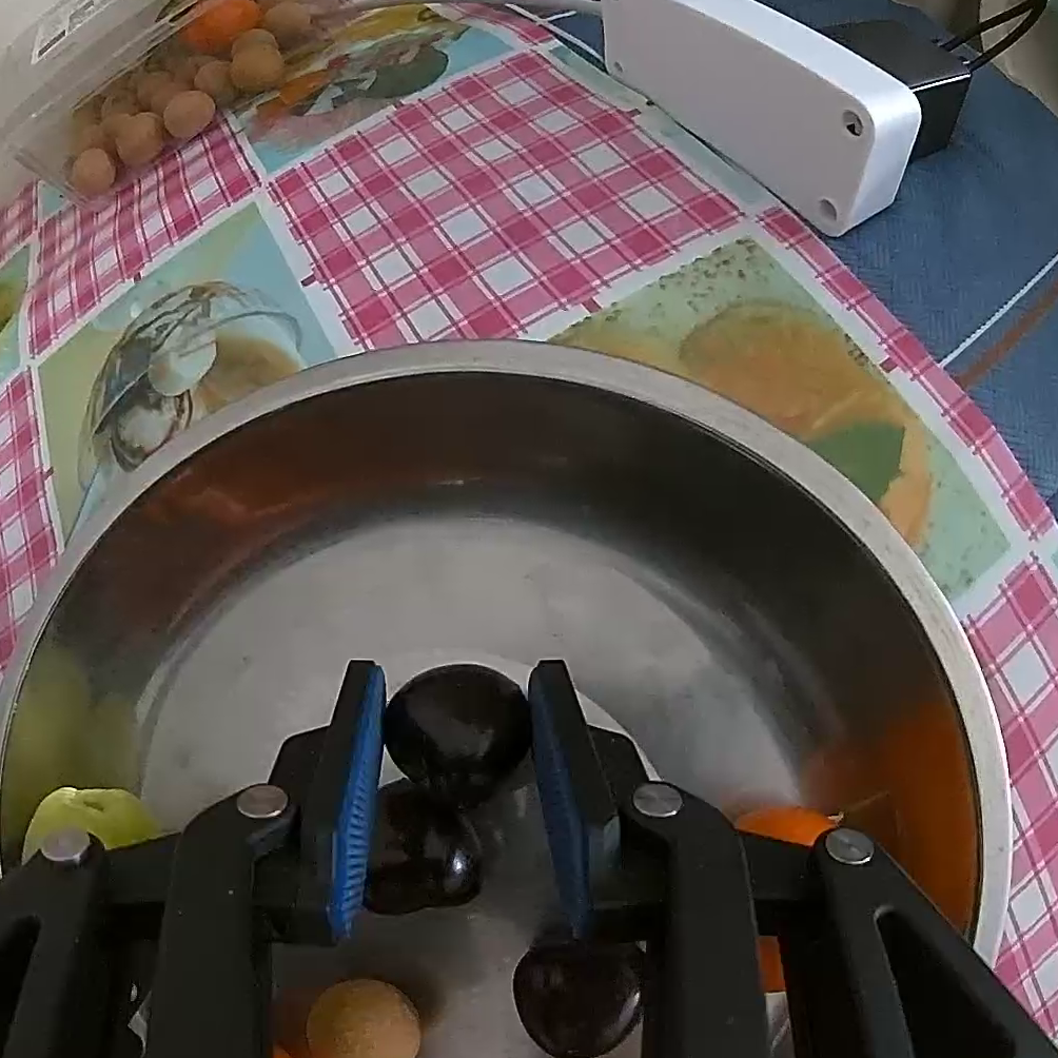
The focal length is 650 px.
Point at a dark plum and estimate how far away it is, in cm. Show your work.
Position in the image: (454, 724)
Edges: (413, 780), (502, 675)
Span in pixels = √((502 - 413)² + (780 - 675)²) = 138 px
True span ≈ 2.5 cm
Depth = focal length × true span / span in pixels = 650 × 2.5 / 138 = 11.8 cm
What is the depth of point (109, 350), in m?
0.212
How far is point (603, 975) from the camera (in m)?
0.096
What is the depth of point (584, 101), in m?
0.194
